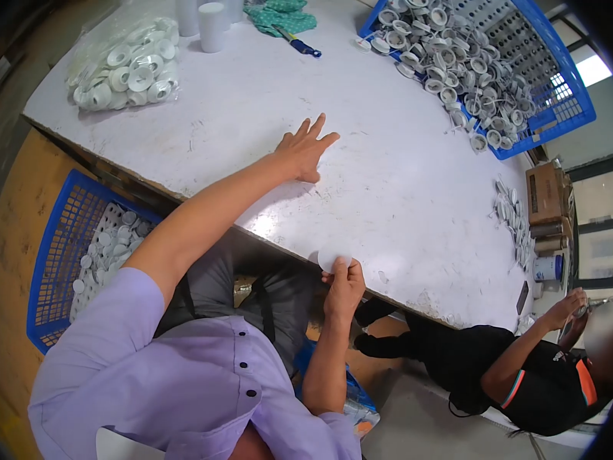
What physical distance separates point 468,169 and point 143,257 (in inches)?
36.70

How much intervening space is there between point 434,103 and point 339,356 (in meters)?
0.857

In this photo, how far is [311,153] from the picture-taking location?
0.366m

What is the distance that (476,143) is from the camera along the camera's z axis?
28.00 inches

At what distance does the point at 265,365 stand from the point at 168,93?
57.5cm

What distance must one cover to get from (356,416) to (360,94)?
0.990 metres

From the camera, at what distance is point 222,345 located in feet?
1.011

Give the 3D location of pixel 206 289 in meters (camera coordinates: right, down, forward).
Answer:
(-0.231, 0.136, 0.500)

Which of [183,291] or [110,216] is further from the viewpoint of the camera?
[110,216]

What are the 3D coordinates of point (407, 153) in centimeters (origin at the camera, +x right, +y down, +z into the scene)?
(27.9, -21.1, 58.1)

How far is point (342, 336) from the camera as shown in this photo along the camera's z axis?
372 mm

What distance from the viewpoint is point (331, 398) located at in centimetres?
34.7

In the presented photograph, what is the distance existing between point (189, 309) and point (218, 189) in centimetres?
29.5

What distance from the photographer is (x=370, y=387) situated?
1.351 m

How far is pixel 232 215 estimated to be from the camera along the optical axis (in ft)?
1.007

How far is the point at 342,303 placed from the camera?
0.371 m

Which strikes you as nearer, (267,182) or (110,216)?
(267,182)

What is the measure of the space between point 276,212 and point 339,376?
0.331m

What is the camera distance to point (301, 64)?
1.742 feet

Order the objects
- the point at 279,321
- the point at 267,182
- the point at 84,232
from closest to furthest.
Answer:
the point at 267,182, the point at 279,321, the point at 84,232

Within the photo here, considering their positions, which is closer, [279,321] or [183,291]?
[183,291]

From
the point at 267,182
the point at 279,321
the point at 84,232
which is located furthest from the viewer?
the point at 84,232

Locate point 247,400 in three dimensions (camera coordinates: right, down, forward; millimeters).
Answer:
(-63, 188, 204)
